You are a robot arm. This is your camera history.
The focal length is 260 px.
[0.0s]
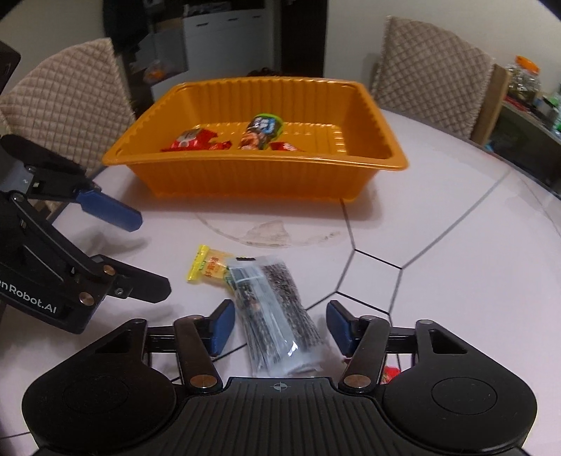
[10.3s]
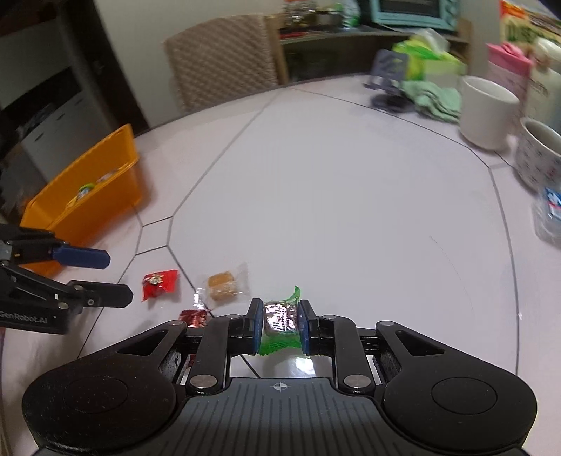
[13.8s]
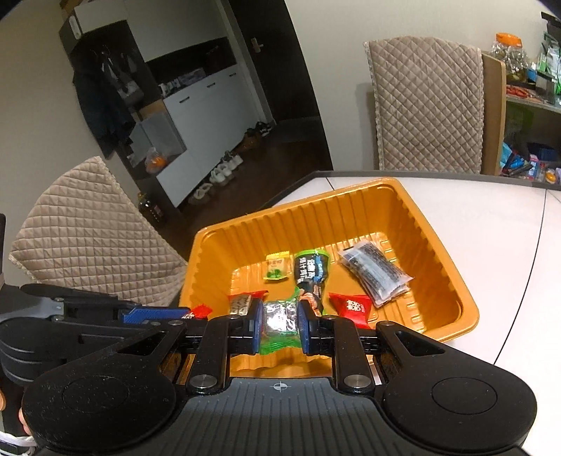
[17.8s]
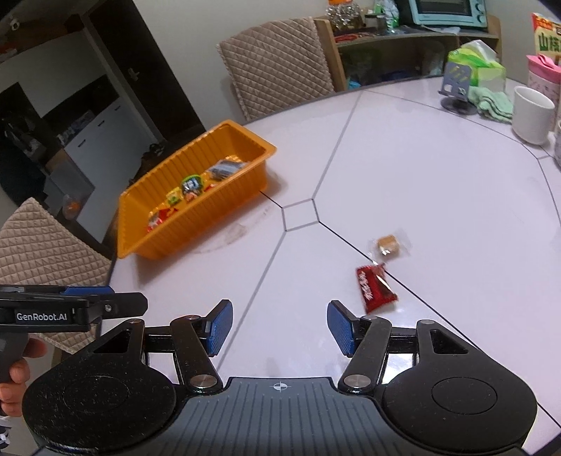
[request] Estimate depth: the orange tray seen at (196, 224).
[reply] 14.9 in
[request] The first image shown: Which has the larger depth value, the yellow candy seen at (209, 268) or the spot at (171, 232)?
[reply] The spot at (171, 232)
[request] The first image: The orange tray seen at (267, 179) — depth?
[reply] 9.0 in
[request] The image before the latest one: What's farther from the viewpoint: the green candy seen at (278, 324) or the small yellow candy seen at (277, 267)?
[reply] The small yellow candy
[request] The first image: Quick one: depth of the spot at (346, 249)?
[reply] 8.6 in
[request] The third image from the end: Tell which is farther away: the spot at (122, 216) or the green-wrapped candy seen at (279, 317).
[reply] The spot at (122, 216)
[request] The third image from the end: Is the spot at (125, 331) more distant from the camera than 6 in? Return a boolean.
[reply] True
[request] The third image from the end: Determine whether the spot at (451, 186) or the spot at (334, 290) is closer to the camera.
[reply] The spot at (334, 290)
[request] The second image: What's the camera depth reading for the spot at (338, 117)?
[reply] 14.5 in
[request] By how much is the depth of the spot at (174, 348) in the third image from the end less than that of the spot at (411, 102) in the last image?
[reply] 14.9 in
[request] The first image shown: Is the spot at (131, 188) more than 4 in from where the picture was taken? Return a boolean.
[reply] True
